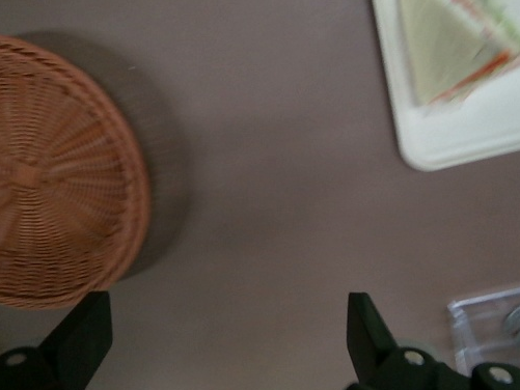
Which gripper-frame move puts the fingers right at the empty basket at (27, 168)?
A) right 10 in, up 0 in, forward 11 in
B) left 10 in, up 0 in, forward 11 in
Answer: B)
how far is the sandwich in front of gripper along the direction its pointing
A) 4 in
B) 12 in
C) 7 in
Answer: C)
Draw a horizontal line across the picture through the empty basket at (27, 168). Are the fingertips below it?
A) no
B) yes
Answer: B)
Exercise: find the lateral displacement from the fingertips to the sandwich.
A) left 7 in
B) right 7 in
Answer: B)
